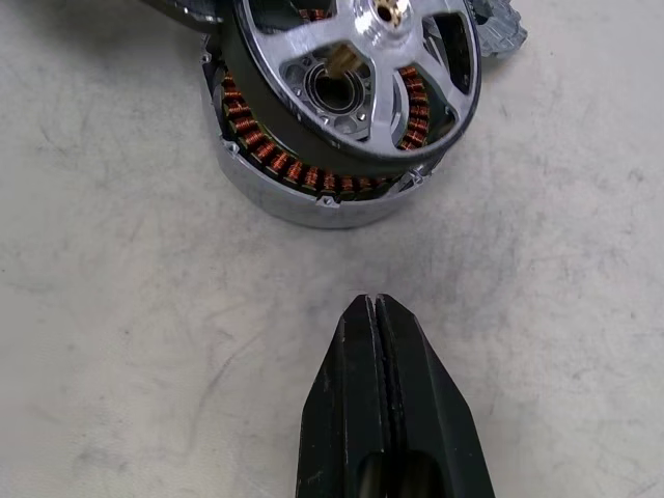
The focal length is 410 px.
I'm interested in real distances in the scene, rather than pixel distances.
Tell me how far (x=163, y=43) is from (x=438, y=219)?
0.11 meters

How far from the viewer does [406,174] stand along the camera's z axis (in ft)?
0.41

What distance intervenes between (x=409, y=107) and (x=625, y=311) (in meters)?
0.12

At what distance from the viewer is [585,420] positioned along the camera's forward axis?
0.473 ft

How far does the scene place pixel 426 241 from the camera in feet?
0.48

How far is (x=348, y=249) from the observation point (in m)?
0.14

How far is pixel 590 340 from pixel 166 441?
152 mm

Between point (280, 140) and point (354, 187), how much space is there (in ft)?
0.09

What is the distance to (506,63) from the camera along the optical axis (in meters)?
0.18

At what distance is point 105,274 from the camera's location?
0.371ft

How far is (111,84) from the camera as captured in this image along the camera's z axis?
0.13 metres

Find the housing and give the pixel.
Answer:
(302, 187)

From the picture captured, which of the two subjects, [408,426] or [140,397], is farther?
[140,397]

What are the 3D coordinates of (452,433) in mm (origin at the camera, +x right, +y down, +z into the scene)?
(20, 29, 62)

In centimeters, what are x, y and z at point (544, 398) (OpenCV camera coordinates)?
(7.7, 5.3, 14.2)

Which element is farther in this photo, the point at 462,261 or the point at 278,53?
the point at 462,261

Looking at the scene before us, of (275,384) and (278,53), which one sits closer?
(278,53)

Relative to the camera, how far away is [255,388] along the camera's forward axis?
116mm
